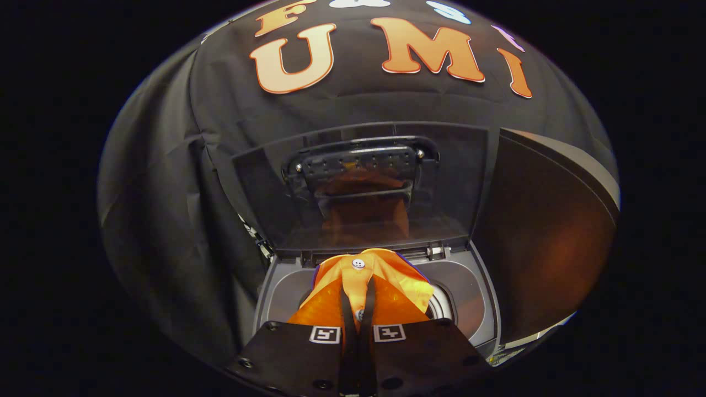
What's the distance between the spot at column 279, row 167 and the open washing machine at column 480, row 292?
364 millimeters

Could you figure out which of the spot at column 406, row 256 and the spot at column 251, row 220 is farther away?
the spot at column 251, row 220

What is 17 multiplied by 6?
17 multiplied by 6 is 102.

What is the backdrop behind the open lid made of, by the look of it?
Black fabric

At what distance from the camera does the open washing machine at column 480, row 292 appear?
199 millimeters

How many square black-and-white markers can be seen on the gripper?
Two

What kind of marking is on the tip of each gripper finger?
Each finger has a square black-and-white coded marker on it.

